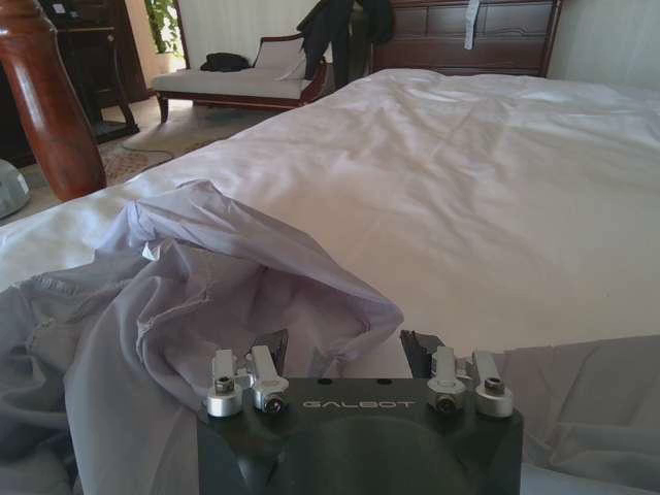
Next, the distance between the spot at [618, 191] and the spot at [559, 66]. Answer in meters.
2.905
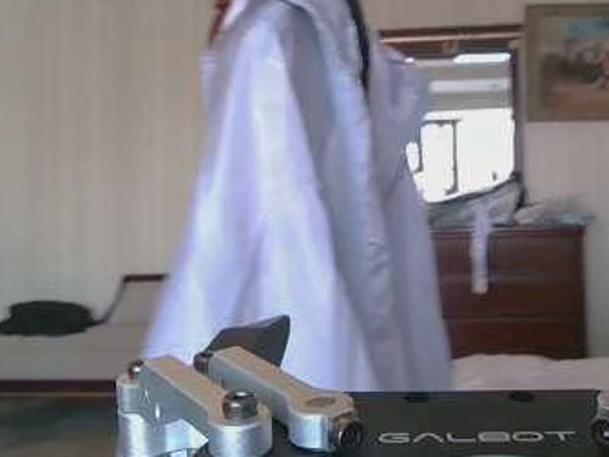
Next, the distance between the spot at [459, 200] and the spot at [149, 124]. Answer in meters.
1.799
